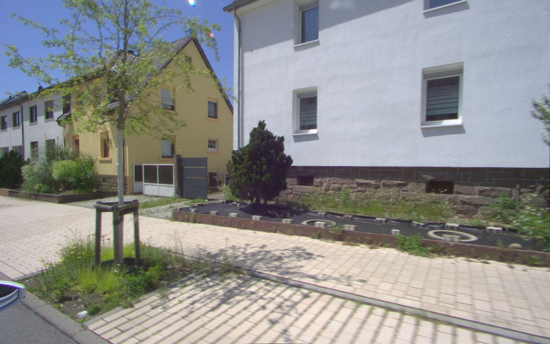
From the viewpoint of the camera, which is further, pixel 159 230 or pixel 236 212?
pixel 236 212

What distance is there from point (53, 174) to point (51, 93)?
1414 centimetres

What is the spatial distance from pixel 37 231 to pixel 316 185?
765cm

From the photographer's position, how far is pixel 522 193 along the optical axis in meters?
6.18

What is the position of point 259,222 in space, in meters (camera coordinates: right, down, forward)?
(-0.38, 1.00, 6.49)

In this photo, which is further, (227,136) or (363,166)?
(227,136)

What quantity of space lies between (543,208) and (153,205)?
37.8ft

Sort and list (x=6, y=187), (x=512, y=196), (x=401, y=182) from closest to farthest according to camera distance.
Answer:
(x=512, y=196) → (x=401, y=182) → (x=6, y=187)

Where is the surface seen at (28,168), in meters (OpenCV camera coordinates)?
(-14.44, -0.51, 16.44)

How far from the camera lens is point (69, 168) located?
1436cm

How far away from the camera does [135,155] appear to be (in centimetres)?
1536

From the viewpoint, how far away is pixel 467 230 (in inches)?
231

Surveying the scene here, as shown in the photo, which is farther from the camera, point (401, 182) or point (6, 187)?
point (6, 187)

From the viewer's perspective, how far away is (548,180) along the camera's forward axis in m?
5.93

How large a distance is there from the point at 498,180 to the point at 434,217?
1.66m

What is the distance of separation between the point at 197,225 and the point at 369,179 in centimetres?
491

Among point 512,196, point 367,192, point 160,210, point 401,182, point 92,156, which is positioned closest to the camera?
point 512,196

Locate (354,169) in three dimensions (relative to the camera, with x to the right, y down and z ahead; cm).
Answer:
(233, -22, 824)

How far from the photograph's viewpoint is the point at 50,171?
605 inches

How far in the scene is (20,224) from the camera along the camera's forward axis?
8293 millimetres

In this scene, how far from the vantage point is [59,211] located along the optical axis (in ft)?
33.9

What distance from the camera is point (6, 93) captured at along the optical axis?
3.57 metres

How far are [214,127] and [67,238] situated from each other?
47.8 feet
